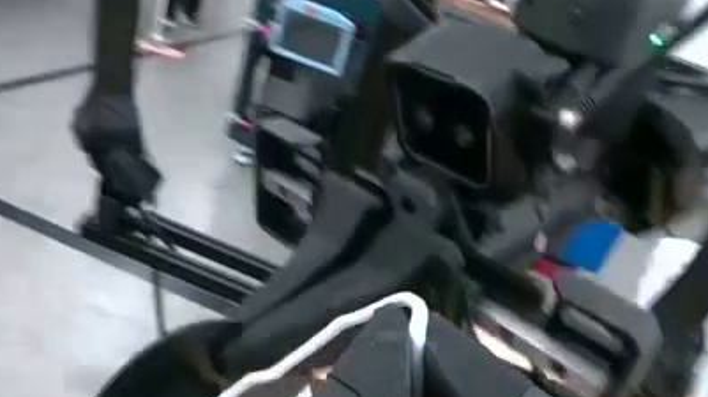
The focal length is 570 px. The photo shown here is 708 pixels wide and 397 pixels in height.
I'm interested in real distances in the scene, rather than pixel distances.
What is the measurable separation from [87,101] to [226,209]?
65.52 inches

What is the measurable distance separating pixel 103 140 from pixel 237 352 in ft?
1.580

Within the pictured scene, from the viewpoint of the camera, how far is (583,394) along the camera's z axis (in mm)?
174

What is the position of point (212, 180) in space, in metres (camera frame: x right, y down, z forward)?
(-0.586, -0.069, 2.389)

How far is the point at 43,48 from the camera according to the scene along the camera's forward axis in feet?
9.989

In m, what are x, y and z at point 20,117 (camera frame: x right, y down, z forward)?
(-1.377, -0.332, 2.377)

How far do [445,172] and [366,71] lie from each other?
0.307 metres

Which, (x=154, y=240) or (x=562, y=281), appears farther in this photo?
(x=154, y=240)

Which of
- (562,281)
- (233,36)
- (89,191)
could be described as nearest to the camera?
(562,281)

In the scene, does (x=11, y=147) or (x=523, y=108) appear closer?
(x=523, y=108)

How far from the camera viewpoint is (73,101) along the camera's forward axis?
2.650 meters

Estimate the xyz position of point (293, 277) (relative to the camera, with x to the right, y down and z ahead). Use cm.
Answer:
(-2.0, 2.6, 18.8)

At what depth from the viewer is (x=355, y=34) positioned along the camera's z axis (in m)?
2.201

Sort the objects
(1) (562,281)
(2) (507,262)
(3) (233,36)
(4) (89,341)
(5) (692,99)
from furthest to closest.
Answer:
1. (3) (233,36)
2. (4) (89,341)
3. (5) (692,99)
4. (2) (507,262)
5. (1) (562,281)

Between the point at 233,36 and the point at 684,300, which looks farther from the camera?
the point at 233,36

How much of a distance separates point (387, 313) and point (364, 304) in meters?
0.084

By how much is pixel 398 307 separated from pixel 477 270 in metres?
0.100

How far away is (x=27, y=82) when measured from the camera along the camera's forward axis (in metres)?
2.686

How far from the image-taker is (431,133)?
206 mm

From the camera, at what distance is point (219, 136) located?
9.086 ft

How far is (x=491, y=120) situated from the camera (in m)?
0.181

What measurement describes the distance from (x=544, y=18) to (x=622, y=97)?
44 millimetres

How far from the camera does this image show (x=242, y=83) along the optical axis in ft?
8.218
